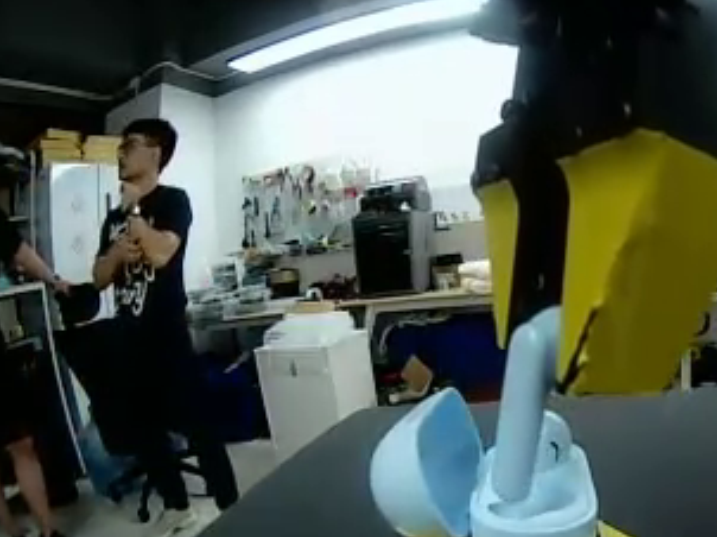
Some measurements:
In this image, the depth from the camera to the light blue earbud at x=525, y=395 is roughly 7 cm.
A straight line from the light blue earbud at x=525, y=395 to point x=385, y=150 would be 334 cm long.
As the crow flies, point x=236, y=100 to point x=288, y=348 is 250 cm.
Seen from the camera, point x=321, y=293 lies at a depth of 320 cm.
